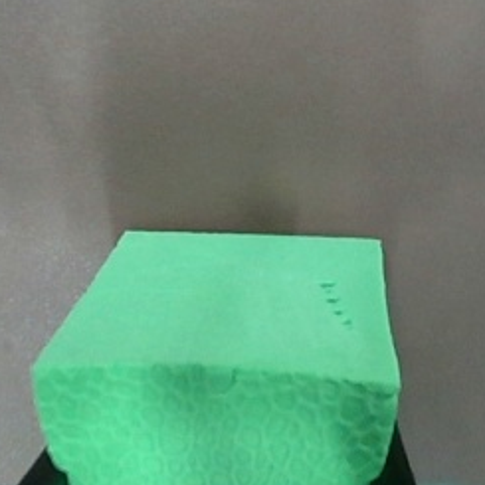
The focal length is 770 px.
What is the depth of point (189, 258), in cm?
16.1
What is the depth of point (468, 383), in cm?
20.1
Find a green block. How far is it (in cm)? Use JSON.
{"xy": [216, 387], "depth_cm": 12.1}
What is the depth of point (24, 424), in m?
0.192
